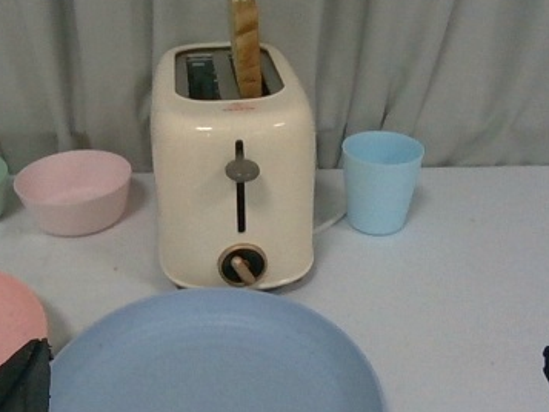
(1) Quick check: how far is the surface at 440,275 from the surface at 0,246? Roughly is fine. Tell me briefly.
Solution: Approximately 17 inches.
(2) Give the 3D distance separating the surface at 23,17 and the surface at 2,82. Roughly is fine. Tell me briefly.
Solution: About 3 inches, straight-line.
(3) Tell me if the surface at 2,82 is nearer to the camera than 32 inches. (yes/no)
Solution: yes
(4) If you measured straight from the surface at 11,8 to the surface at 133,36 with a ruler, what would you get? Roughly is fine. Tell me briefly.
Solution: Close to 5 inches.
